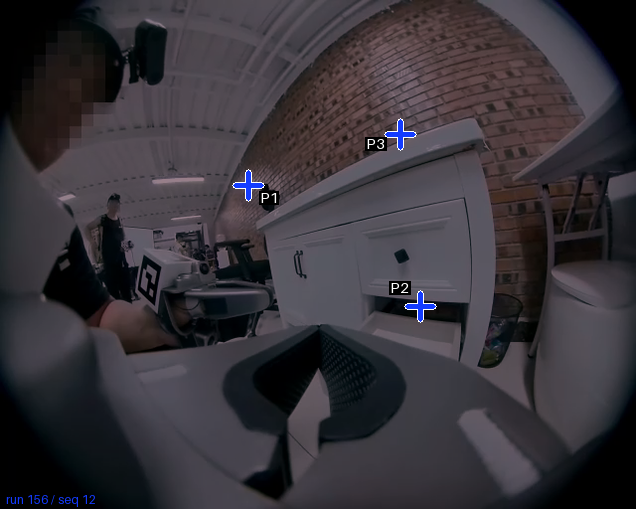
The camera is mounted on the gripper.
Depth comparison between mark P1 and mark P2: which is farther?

mark P1

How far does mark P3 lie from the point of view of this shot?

61.1 centimetres

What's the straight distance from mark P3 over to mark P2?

92.9 centimetres

